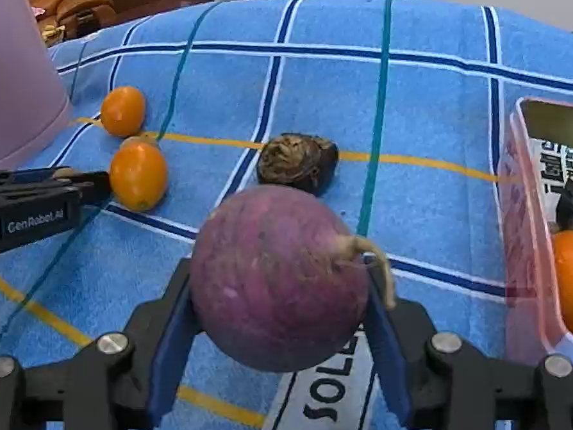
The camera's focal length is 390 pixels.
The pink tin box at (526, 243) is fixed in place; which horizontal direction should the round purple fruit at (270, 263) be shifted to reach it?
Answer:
Right.
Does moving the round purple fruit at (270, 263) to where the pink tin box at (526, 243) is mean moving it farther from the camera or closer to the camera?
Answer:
Farther.
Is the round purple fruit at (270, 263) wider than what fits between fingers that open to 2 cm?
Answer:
Yes.
